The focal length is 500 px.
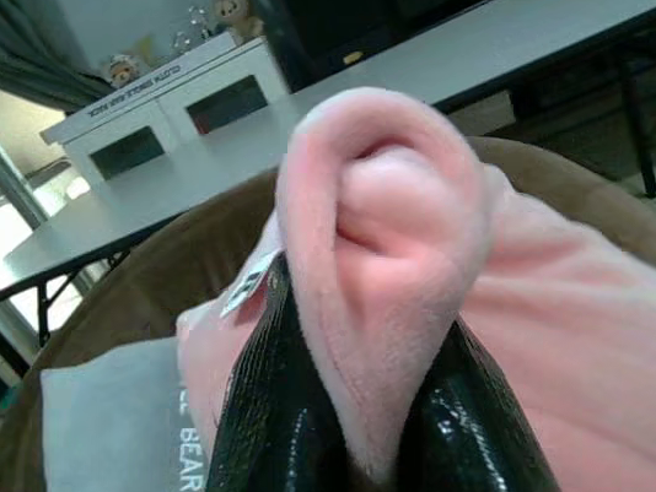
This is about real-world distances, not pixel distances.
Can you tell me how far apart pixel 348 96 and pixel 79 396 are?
0.580 m

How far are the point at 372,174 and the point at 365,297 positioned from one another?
16 mm

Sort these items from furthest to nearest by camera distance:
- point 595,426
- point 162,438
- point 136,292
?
point 136,292 → point 162,438 → point 595,426

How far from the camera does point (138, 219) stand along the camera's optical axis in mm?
899

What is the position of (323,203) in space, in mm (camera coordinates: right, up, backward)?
(-1, 5, -63)

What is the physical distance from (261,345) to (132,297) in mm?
703

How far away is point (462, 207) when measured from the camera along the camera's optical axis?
6.5 centimetres

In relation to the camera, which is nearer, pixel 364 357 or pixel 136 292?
pixel 364 357

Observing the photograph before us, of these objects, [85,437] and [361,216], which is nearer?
[361,216]

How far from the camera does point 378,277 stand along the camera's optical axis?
0.205ft

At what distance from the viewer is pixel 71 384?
0.561 metres

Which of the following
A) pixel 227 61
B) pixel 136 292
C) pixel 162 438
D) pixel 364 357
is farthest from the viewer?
pixel 227 61

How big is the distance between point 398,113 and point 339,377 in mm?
35

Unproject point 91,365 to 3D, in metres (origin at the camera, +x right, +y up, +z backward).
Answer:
(-0.272, -0.137, -0.565)

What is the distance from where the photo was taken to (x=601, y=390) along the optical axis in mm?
110

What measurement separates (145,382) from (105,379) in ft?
0.165

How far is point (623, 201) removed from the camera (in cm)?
46.5

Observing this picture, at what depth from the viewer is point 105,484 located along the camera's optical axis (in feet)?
1.567

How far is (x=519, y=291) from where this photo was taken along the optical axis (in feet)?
0.427

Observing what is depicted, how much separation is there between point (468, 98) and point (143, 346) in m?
0.543

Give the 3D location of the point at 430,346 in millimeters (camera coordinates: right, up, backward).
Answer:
(12, -12, -62)

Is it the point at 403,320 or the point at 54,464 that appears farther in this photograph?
the point at 54,464

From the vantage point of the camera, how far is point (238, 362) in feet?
0.212
